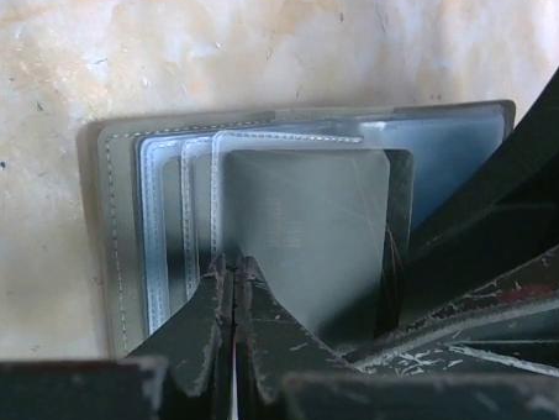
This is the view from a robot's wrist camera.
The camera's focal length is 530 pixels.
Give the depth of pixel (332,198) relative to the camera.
0.155 m

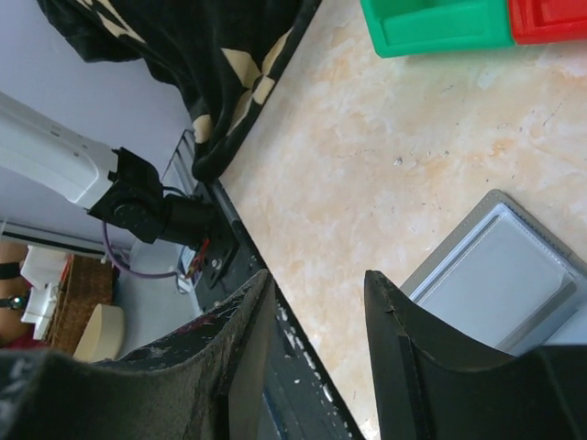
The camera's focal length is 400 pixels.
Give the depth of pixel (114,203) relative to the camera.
0.469 m

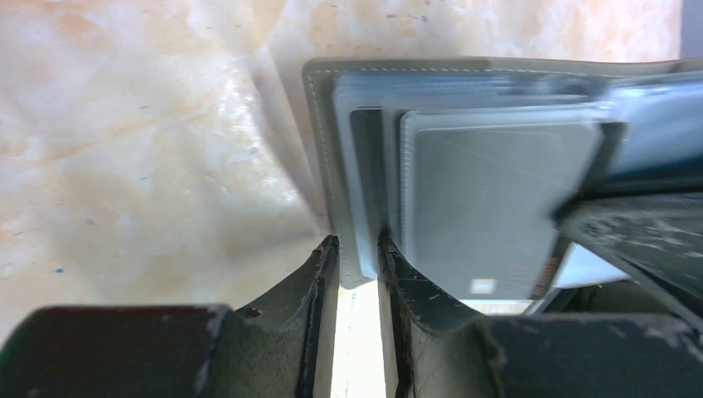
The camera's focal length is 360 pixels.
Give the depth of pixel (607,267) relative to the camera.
0.140 m

